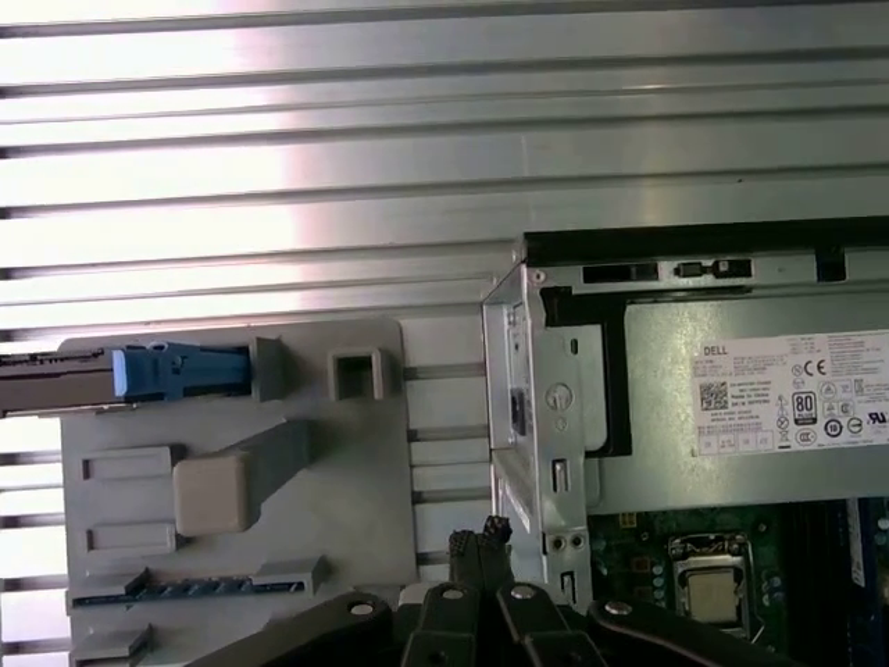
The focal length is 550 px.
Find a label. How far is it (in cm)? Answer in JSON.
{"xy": [782, 392], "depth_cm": 20.1}
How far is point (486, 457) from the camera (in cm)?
35.5
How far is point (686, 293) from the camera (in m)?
0.199
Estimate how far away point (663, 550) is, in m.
0.336
